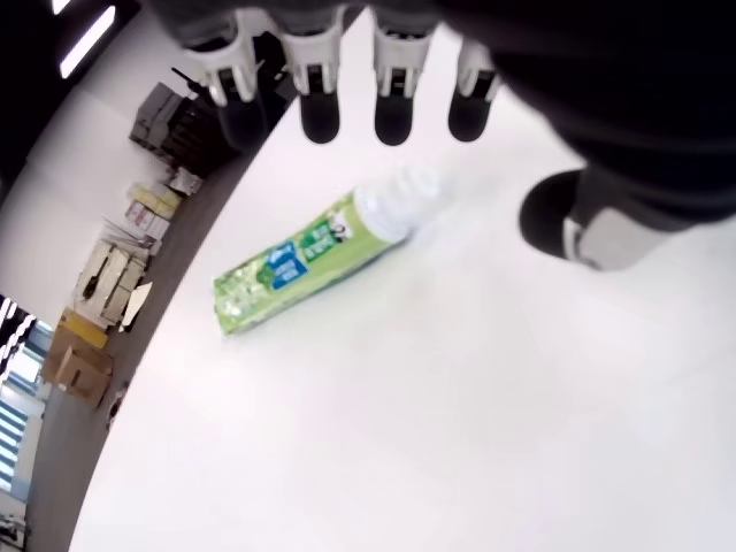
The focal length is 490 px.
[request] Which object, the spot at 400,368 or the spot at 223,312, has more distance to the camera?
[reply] the spot at 223,312
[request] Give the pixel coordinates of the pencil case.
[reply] The camera can't see the pencil case from here.
